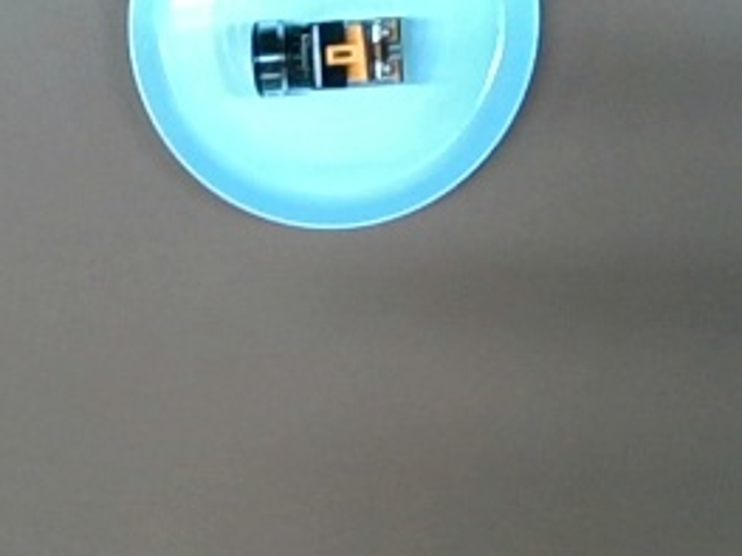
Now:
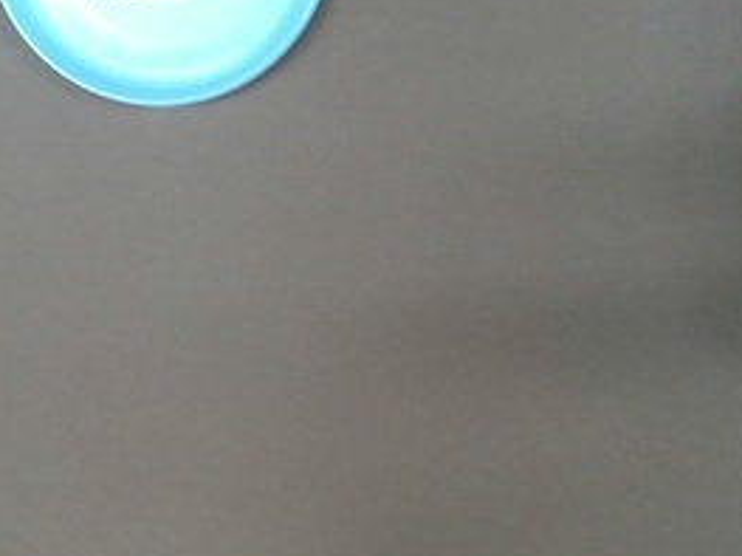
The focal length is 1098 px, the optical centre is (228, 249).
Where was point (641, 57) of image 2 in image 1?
out of view
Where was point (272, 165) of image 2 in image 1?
[443, 296]
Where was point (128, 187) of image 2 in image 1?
[276, 312]
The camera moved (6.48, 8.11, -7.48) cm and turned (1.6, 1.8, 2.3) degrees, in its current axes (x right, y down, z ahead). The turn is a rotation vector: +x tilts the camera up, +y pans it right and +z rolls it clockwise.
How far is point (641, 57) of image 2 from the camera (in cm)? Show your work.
Same point in image 1: out of view, so can't triangulate
Depth by eye: about 58.4 cm
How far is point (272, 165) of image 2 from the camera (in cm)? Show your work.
Same point in image 1: (443, 296)
Lens distortion: small
Corrected for the turn = (443, 296) rotated by (-1.6, -1.8, -2.3) degrees = (410, 318)
Shift in y = 318 - 165 = 153 px
Pixels from centre = 318 - 249 = 69 px
Depth = (focal length * move down - pixels from centre * move ahead) / shift = (1098 * 8.11 - 69 * (-7.48)) / 153 = (8904.78 - (-516.12)) / 153 = 9420.9 / 153 = 61.6 cm
